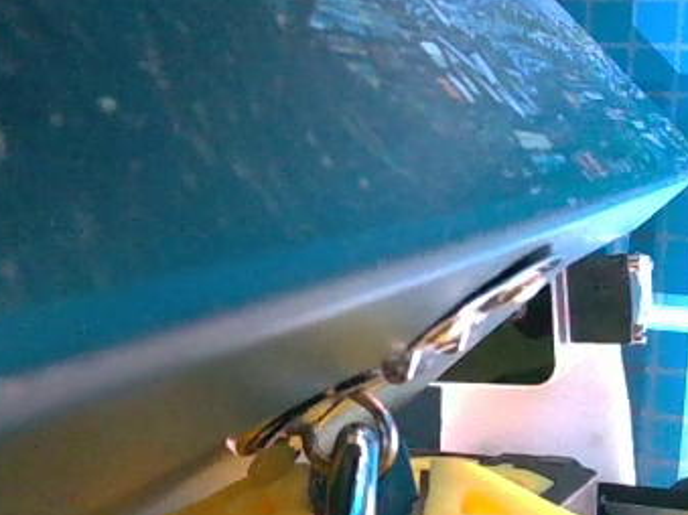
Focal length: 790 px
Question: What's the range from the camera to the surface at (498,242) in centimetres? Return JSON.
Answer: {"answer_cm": 8.5}

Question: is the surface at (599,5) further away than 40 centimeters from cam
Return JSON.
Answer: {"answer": true}

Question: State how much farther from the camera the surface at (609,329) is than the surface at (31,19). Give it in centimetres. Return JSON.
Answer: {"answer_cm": 15.2}

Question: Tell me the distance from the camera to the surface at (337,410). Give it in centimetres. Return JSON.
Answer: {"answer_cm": 8.2}

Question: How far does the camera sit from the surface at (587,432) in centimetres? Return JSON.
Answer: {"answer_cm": 21.1}

